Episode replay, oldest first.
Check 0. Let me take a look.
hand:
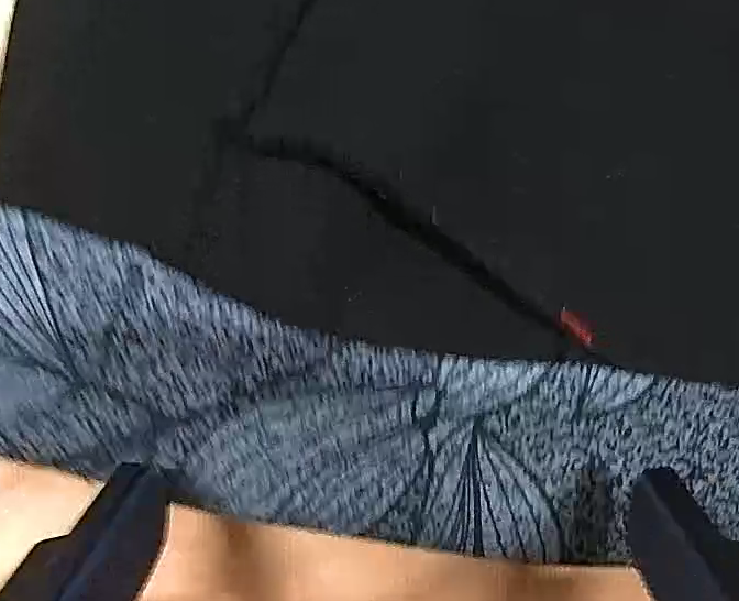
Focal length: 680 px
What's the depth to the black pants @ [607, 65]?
about 5.6 in
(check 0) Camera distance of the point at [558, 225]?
about 5.2 in
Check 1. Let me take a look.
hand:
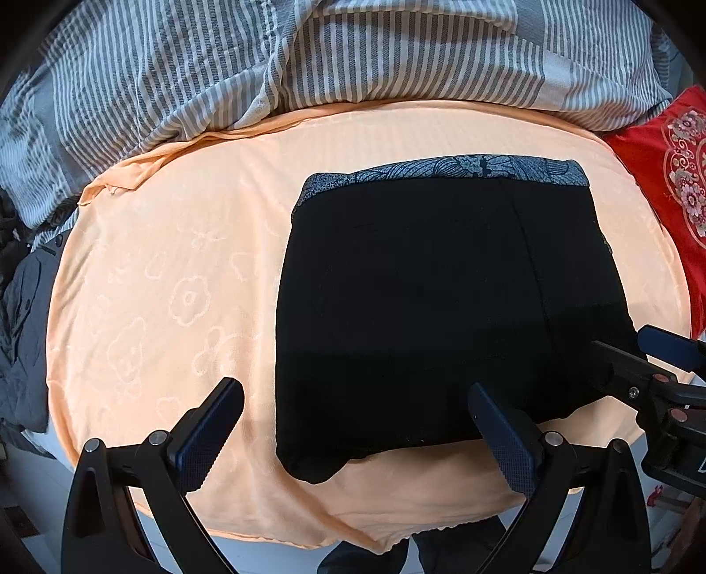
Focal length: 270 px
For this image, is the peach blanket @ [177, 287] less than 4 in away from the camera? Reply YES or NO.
NO
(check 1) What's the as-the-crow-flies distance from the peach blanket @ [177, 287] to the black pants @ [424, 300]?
about 9.0 in
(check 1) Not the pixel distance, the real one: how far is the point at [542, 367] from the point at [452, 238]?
about 3.4 in
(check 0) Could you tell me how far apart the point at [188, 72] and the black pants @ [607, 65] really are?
about 3.6 in
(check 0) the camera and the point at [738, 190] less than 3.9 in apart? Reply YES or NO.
NO
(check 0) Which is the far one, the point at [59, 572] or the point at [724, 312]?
the point at [724, 312]
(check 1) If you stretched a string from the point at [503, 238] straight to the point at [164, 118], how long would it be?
about 17.3 in
